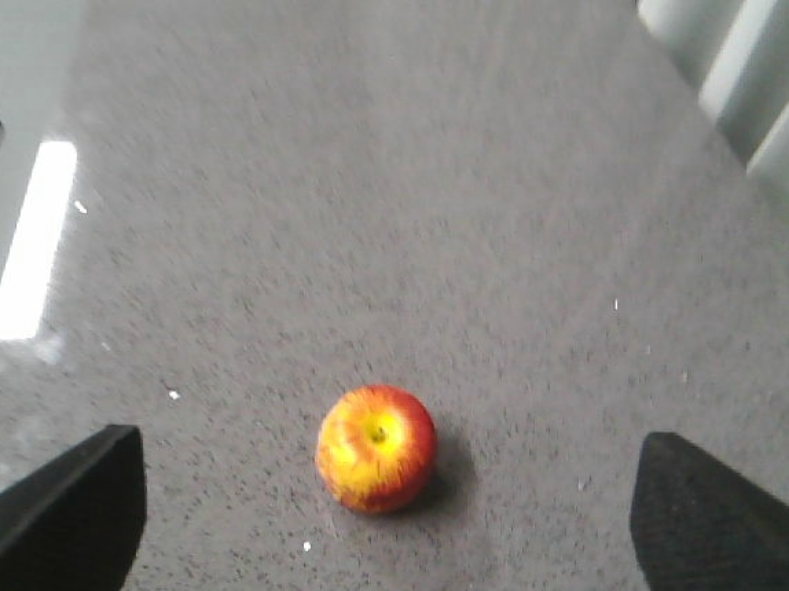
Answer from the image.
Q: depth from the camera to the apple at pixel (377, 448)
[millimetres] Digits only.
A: 385
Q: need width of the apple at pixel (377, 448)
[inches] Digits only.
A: 2.7
